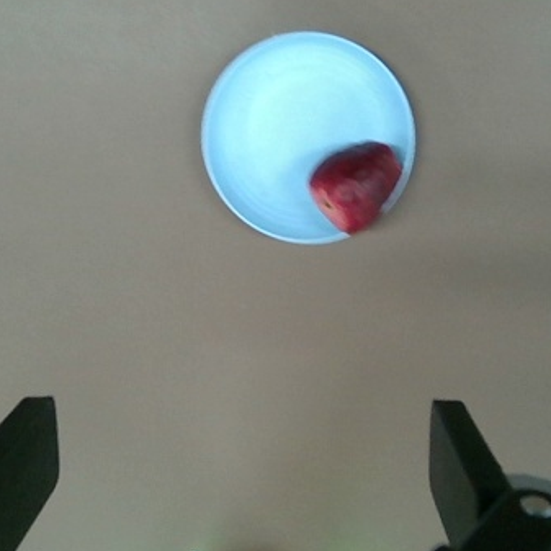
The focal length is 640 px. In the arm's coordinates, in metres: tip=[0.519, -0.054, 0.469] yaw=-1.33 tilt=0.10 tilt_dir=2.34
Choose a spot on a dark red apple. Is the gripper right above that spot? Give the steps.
Dark red apple: pixel (352, 183)
Spot straight below the gripper: (312, 202)
Offset right in the image ≈ 0.035 m
Offset up in the image ≈ 0.018 m
Image right, in the arm's axes = (cos(yaw), sin(yaw)) = (cos(-1.33), sin(-1.33)) = (0.238, -0.971)
Image up, in the arm's axes = (-sin(yaw), cos(yaw)) = (0.971, 0.238)
Move = offset right · image right + offset up · image up = 0.035 · (0.238, -0.971) + 0.018 · (0.971, 0.238) = (0.026, -0.030) m
New position = tip + move = (0.519, -0.054) + (0.026, -0.030) = (0.545, -0.084) m
Length of the move = √(0.026² + (-0.030)²) = 0.040 m
Lined up (within 0.02 m)? 0.040 ≥ 0.02, so no
